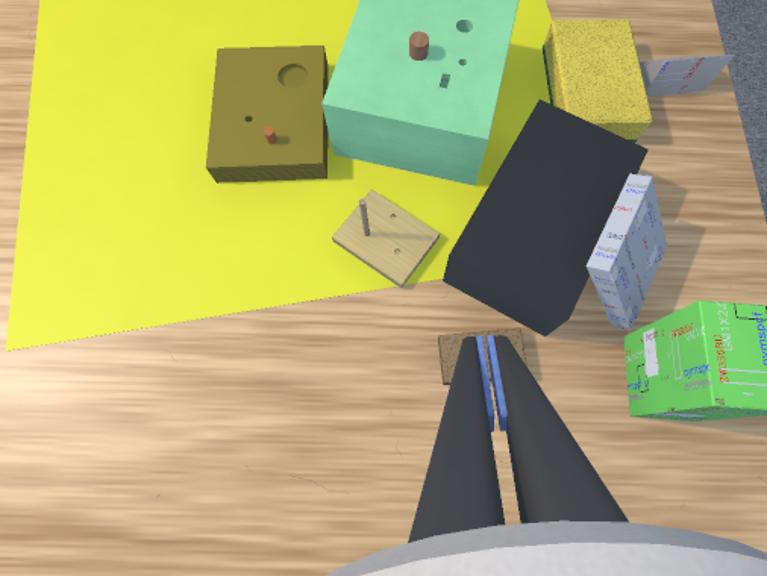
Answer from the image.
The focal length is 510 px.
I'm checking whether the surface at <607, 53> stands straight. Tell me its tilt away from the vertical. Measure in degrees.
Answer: approx. 90°
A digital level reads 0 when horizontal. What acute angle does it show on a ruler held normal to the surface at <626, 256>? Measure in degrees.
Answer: approx. 34°
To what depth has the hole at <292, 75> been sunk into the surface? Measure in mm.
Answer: approx. 4 mm
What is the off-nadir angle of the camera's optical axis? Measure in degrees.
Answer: approx. 17°
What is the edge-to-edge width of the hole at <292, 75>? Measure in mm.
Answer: approx. 24 mm
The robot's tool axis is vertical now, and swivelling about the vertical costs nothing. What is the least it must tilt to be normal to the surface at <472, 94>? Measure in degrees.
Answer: approx. 0°
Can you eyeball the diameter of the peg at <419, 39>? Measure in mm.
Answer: approx. 14 mm
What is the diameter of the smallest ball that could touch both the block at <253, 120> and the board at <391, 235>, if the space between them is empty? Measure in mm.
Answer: approx. 37 mm
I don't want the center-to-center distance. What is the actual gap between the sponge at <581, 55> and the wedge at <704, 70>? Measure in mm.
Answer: approx. 9 mm
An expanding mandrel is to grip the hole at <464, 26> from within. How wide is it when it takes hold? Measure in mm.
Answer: approx. 13 mm
